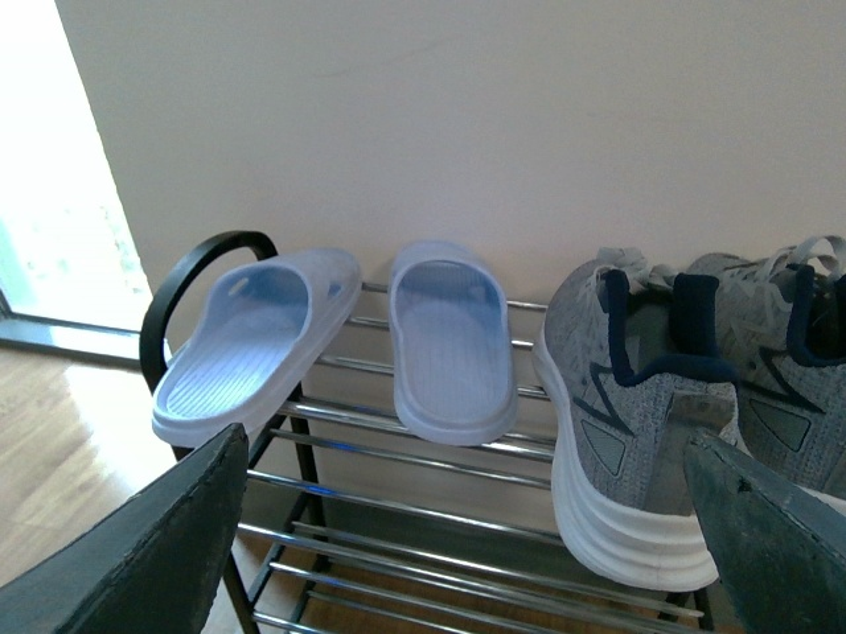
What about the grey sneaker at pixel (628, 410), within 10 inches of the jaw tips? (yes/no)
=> yes
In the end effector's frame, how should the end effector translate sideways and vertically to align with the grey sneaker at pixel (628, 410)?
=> right: 3.1 inches and down: 2.9 inches
